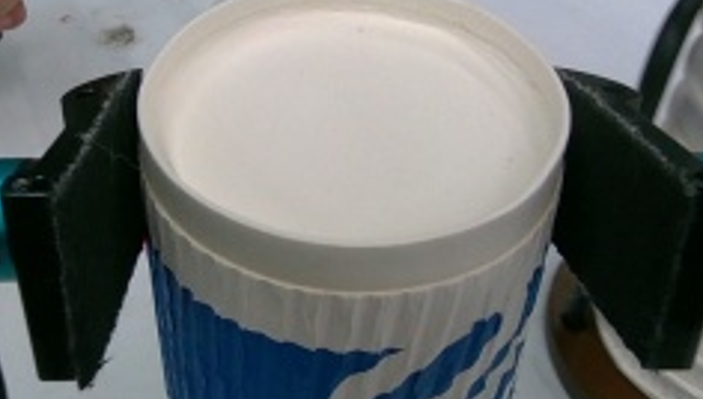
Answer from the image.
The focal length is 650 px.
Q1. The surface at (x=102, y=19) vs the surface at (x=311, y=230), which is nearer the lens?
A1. the surface at (x=311, y=230)

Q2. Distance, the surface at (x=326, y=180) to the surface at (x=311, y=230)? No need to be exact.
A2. about 0.01 meters

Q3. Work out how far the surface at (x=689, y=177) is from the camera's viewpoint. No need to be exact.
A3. about 0.08 meters

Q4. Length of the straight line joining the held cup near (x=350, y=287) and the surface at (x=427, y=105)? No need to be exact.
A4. about 0.03 meters

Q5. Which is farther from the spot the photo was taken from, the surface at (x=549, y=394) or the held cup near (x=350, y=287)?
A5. the surface at (x=549, y=394)

